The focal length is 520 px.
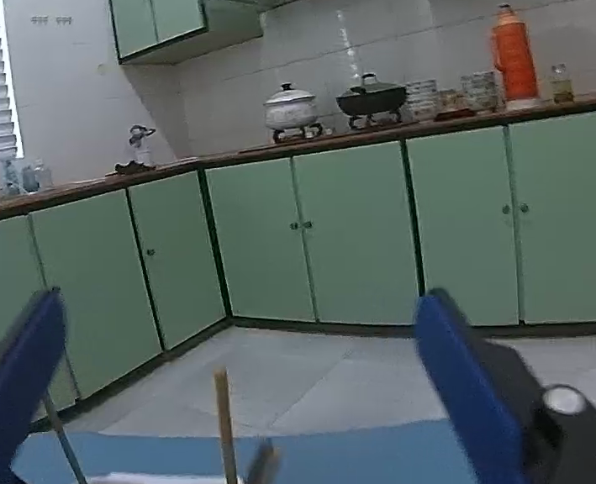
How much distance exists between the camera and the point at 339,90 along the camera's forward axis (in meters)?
2.302

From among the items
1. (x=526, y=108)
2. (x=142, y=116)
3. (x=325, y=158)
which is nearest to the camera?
(x=526, y=108)

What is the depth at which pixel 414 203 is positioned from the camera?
68.51 inches

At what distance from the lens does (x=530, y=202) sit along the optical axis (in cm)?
152.0

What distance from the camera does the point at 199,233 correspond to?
219.3cm

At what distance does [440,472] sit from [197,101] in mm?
2601

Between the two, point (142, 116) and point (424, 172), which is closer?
point (424, 172)

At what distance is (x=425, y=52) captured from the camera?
204.2 centimetres

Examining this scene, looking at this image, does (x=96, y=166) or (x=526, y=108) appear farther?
(x=96, y=166)

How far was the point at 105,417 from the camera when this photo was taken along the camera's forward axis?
1.609 metres

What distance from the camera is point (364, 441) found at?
544 mm

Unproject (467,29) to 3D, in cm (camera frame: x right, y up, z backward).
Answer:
(71.9, 84.2, -192.0)

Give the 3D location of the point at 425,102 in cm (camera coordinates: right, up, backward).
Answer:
(45.1, 47.2, -171.3)

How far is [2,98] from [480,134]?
1897mm

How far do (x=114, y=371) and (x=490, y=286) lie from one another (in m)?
1.349

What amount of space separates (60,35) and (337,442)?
2295 mm

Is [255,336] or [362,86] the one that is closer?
[362,86]

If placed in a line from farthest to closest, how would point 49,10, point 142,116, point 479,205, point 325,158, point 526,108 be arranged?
point 142,116, point 49,10, point 325,158, point 479,205, point 526,108

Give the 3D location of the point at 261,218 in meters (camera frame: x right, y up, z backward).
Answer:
(-0.146, 0.097, -2.096)

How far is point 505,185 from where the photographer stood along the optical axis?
1.549 meters

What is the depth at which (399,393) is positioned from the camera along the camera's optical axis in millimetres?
1544

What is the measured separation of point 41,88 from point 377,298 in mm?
1711

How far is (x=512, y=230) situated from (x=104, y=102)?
76.15 inches
